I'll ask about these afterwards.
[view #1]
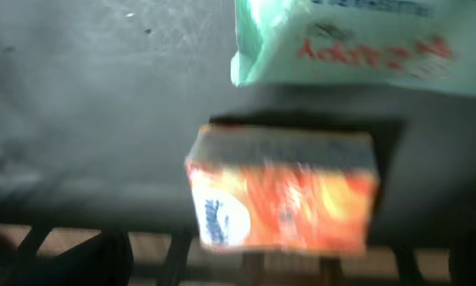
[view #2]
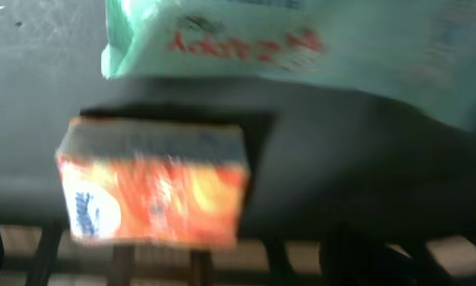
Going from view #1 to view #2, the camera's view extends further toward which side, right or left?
Right

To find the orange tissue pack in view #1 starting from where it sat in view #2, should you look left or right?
Right

